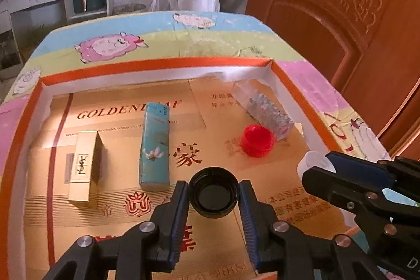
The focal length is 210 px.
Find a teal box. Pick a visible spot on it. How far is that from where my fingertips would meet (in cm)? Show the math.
Where the fingertips would meet: pixel (214, 187), depth ~ 13.1 cm
Teal box: pixel (155, 147), depth ~ 16.2 cm
Forward = object depth - fingertip depth = 16.2 - 13.1 = 3.1 cm
Right of the fingertips ~ -4.7 cm
Down from the fingertips ~ -2.3 cm
Distance = sqrt(forward**2 + right**2 + down**2) = sqrt(3.1**2 + (-4.7)**2 + (-2.3)**2) = 6.1 cm
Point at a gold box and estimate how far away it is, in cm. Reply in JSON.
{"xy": [84, 171], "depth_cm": 13.0}
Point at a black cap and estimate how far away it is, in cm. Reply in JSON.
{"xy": [213, 196], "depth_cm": 12.3}
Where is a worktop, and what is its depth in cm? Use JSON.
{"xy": [155, 38], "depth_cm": 32.9}
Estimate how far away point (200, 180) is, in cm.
12.2
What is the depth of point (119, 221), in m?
0.132
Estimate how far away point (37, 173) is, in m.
0.135
